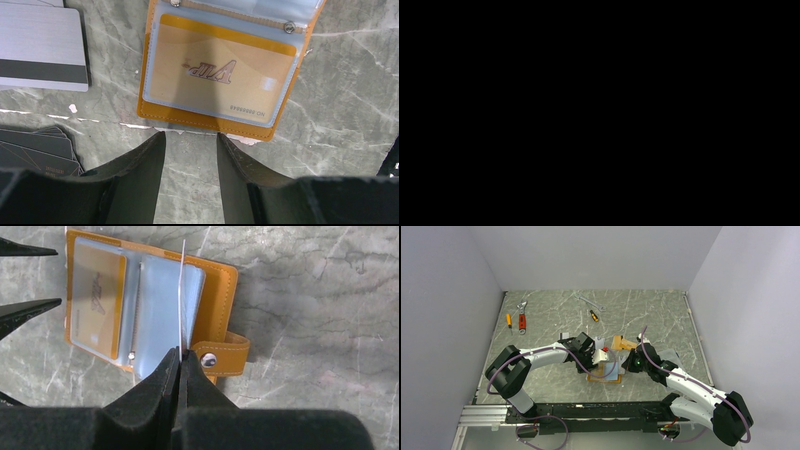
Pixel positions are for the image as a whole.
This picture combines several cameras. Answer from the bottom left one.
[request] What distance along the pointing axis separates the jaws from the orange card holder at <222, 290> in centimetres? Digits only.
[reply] 5.1
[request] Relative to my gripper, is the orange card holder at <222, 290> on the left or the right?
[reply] right
